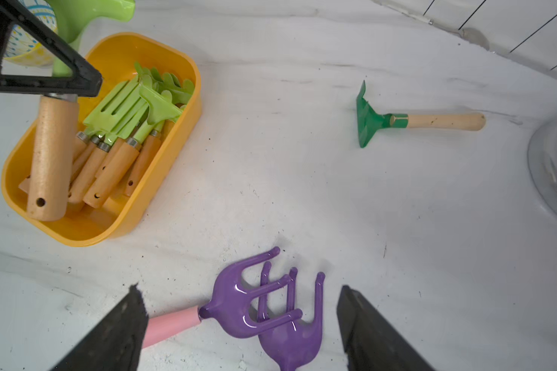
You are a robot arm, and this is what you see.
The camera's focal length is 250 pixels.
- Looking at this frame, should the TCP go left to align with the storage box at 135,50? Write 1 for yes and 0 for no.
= 1
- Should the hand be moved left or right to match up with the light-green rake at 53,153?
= left
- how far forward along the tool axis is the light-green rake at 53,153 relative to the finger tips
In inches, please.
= 4.5
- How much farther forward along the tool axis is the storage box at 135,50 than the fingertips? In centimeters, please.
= 31.9
